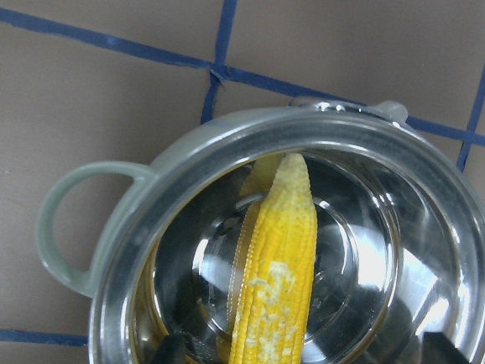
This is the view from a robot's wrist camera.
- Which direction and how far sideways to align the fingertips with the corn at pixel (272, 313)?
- Left 1.2 cm
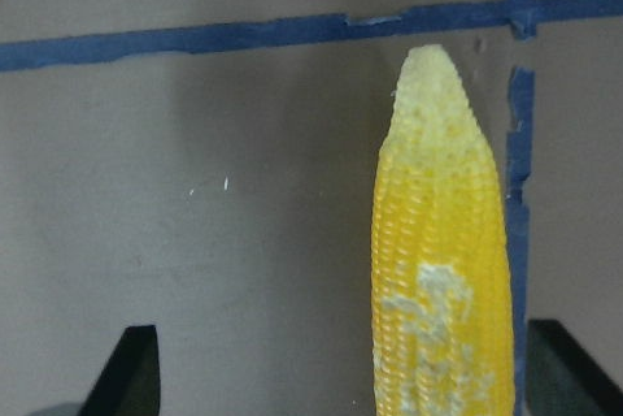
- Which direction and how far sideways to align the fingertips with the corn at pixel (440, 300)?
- Right 2.6 cm
